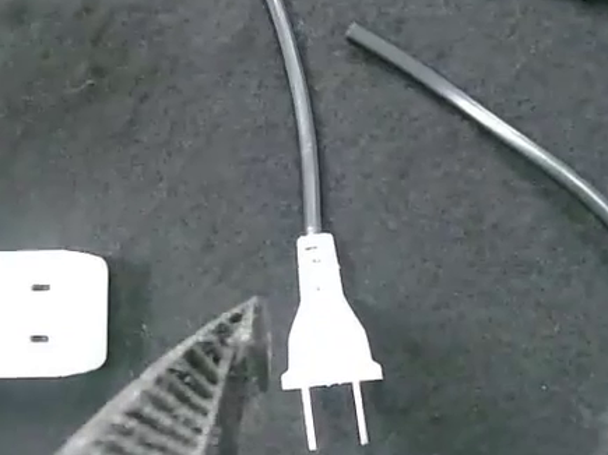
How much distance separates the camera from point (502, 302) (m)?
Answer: approx. 0.160 metres
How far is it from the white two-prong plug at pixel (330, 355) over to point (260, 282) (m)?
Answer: approx. 0.031 metres
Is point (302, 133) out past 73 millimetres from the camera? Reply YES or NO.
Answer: YES
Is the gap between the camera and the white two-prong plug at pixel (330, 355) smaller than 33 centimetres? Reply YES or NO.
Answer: YES
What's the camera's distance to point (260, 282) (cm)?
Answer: approx. 16.6 centimetres
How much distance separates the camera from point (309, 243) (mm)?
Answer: approx. 160 millimetres
